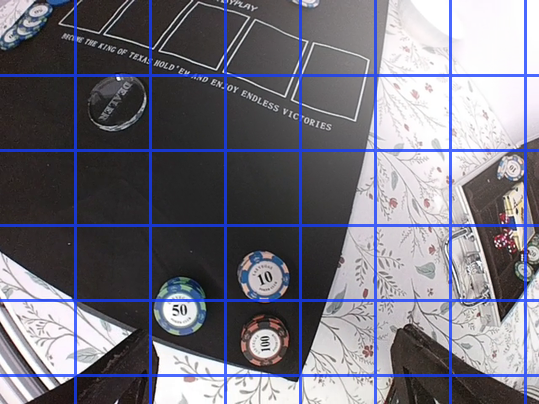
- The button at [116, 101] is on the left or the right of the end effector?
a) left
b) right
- a
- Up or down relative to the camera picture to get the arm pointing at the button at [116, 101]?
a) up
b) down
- a
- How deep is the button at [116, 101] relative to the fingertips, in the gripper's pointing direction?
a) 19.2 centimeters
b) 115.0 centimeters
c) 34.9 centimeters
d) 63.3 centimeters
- a
